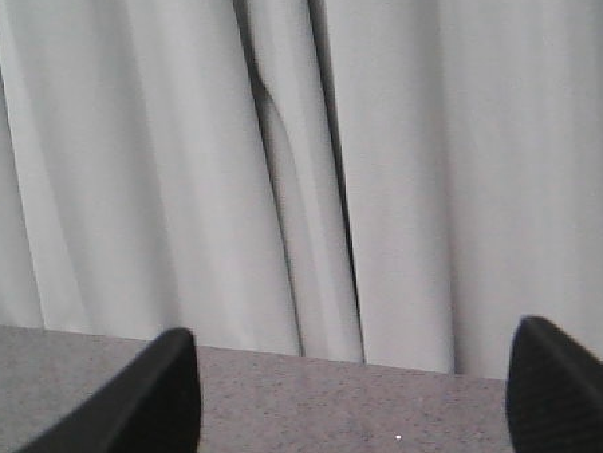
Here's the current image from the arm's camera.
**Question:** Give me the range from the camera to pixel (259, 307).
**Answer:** About 73.6 centimetres.

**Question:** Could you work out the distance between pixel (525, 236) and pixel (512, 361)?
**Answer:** Around 51.2 centimetres, point to point.

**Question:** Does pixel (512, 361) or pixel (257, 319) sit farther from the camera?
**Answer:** Pixel (257, 319), I'd say.

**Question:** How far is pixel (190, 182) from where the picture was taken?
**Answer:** It's roughly 74.6 centimetres from the lens.

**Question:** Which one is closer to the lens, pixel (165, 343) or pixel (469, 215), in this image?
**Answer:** Closer: pixel (165, 343)

